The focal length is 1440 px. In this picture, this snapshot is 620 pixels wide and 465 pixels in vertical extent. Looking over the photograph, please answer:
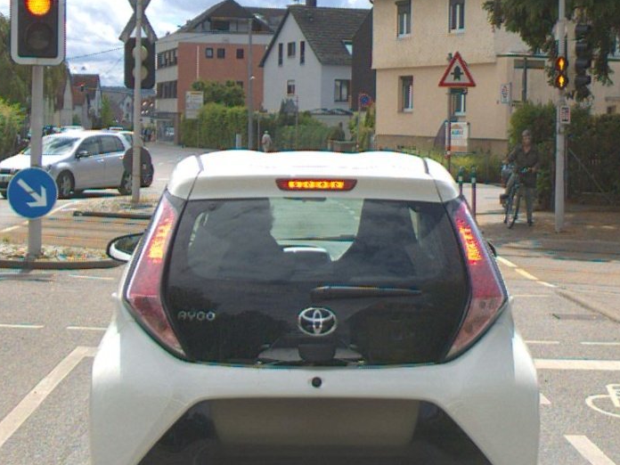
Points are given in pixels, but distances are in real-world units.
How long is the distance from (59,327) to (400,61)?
45465mm

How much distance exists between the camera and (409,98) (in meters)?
56.8

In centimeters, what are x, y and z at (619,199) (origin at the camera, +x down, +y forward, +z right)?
(-61, 2828, 609)

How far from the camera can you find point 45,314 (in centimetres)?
1263

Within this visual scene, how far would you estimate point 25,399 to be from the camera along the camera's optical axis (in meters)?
8.56

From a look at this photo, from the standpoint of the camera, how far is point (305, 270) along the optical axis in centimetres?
616

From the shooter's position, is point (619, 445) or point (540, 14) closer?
point (619, 445)

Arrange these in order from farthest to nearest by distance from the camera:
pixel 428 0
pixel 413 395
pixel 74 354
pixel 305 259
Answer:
pixel 428 0 → pixel 74 354 → pixel 305 259 → pixel 413 395

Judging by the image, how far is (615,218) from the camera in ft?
88.8

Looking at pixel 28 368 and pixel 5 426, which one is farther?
pixel 28 368

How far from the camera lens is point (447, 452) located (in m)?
4.89

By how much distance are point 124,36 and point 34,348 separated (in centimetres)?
1954

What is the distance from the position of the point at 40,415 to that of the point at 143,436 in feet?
10.6

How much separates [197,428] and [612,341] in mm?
7459

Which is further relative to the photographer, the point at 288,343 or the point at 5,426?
the point at 5,426

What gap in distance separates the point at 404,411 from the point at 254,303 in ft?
2.12

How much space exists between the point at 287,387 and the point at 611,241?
19340mm

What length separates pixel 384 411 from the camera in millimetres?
5059

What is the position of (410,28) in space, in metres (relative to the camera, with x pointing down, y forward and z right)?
(-7.61, 55.92, 3.93)

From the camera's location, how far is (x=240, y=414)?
4937 millimetres

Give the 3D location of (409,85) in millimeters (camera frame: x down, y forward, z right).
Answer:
(-5556, 56703, 3947)

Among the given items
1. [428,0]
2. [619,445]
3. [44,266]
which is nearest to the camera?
[619,445]

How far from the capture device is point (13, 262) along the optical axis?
16.6 m
